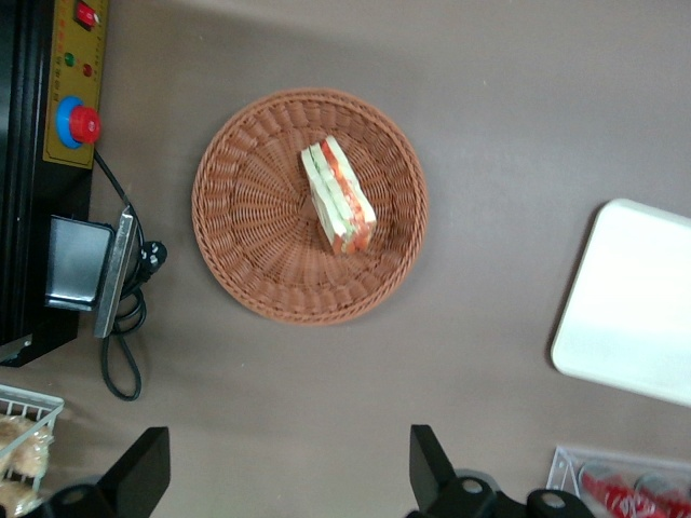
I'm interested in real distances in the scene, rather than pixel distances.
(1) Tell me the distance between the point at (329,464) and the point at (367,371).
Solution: 15.4 centimetres.
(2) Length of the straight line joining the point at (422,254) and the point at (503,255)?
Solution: 11.8 centimetres.
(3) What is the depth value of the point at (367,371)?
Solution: 60.8 centimetres.
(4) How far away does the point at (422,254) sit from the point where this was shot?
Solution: 59.2 centimetres.
